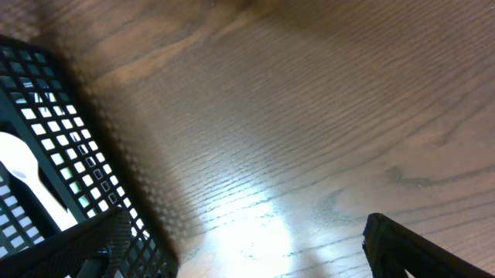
Q: sideways move needed to align with the white plastic spoon near (18, 158)?
A: left 8.8 inches
Q: Along the gripper's forward direction, how far do the fingertips have left to the white plastic spoon near (18, 158)?
A: 5.5 inches
